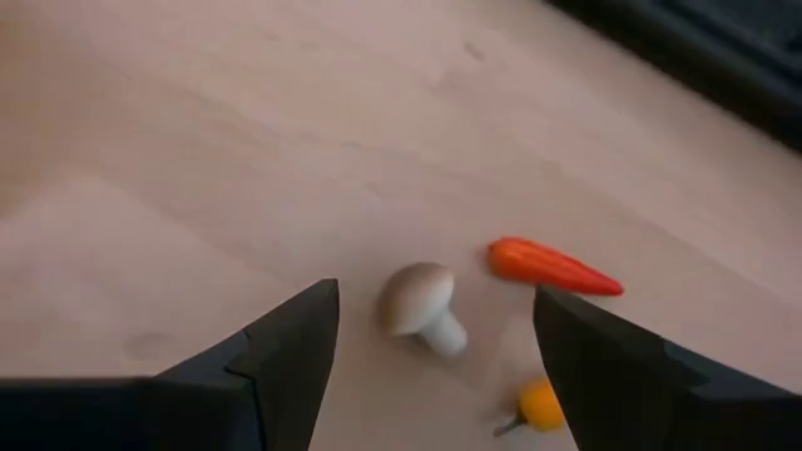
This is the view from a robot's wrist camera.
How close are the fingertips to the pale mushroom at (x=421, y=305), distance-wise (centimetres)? 3.4 centimetres
